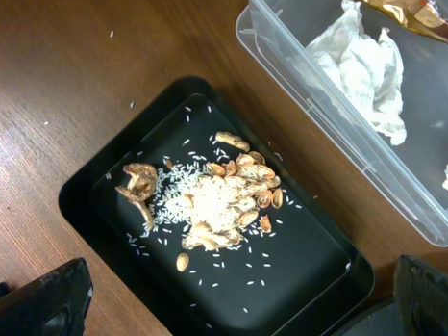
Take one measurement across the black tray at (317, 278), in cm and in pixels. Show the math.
Physical size ≈ 19.2 cm
Edge pixels: (146, 306), (288, 173)
Apparent size = √((288 − 146)² + (306 − 173)²) = 195 px
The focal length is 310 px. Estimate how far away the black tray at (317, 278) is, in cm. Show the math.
Depth = focal length × physical size ÷ apparent size = 310 × 19.2 ÷ 195 = 30.5 cm
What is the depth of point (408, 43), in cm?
31.8
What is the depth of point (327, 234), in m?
0.33
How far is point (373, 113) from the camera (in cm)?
30.5
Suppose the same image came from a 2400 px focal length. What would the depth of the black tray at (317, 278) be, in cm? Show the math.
Depth = focal length × physical size ÷ apparent size = 2400 × 19.2 ÷ 195 = 236.3 cm
